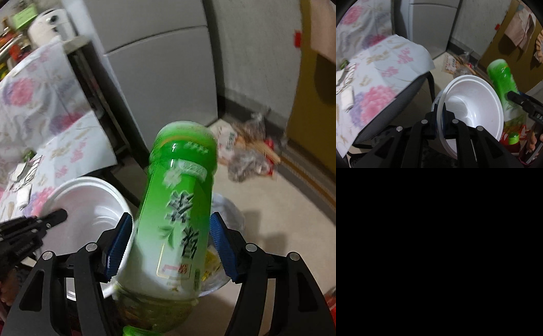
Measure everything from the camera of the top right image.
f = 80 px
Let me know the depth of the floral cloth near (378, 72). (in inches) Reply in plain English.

In this image, the depth of the floral cloth near (378, 72) is roughly 6.4 inches.

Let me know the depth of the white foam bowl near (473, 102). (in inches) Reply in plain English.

In this image, the depth of the white foam bowl near (473, 102) is roughly 6.8 inches.

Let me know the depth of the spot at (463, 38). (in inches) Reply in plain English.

In this image, the depth of the spot at (463, 38) is roughly 30.0 inches.

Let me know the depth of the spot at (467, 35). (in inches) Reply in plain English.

In this image, the depth of the spot at (467, 35) is roughly 27.9 inches.

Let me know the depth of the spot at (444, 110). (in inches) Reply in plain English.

In this image, the depth of the spot at (444, 110) is roughly 3.8 inches.

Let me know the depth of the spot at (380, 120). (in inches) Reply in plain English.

In this image, the depth of the spot at (380, 120) is roughly 4.8 inches.

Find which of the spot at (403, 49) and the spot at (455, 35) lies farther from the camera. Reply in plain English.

Between the spot at (403, 49) and the spot at (455, 35), the greater distance from the camera belongs to the spot at (455, 35).

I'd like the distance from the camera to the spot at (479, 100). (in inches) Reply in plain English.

The estimated depth of the spot at (479, 100) from the camera is 6.5 inches.

